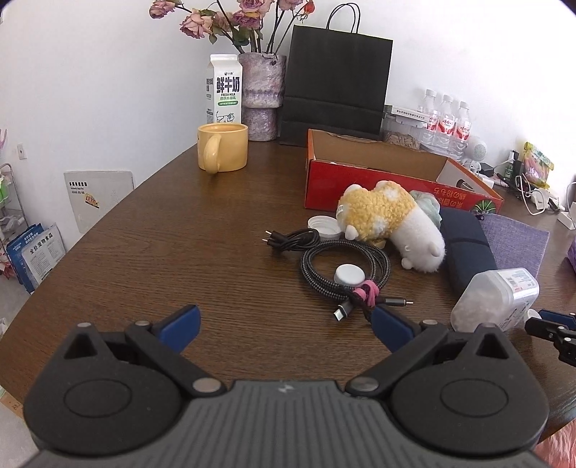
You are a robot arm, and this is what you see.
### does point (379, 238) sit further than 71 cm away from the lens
no

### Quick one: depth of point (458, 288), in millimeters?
240 mm

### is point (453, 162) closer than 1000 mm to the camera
yes

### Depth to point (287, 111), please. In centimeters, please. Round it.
63 cm

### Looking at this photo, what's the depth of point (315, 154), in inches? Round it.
21 in

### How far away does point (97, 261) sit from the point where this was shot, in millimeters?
244 mm

